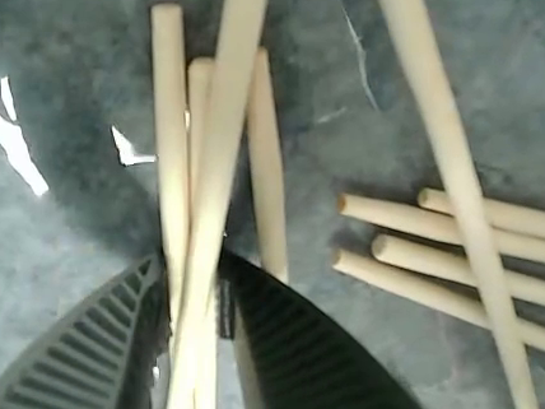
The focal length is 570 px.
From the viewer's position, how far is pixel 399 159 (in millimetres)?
111

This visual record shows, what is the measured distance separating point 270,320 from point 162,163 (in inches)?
1.31

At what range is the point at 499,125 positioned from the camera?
11.1 cm

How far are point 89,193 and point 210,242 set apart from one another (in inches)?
0.94

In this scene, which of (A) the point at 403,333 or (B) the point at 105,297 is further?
(A) the point at 403,333

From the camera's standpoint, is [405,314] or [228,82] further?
[405,314]

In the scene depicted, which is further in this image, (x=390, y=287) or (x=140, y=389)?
(x=390, y=287)

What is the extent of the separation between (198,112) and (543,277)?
9.5cm

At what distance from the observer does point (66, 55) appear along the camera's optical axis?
0.085m

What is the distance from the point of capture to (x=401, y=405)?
0.086m

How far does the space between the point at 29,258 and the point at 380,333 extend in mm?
85

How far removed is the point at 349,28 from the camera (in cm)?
9.1

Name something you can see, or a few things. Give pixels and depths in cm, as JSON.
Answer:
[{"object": "chopstick", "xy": [232, 74], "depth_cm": 8.9}]

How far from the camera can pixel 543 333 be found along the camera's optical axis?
154 mm

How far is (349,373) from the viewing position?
3.58 inches

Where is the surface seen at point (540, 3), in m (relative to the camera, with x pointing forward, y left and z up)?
(0.095, -0.043, 0.032)

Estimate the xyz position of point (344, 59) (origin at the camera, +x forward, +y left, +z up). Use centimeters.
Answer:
(9.5, -1.2, 2.4)

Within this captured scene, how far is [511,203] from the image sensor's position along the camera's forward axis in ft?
0.409
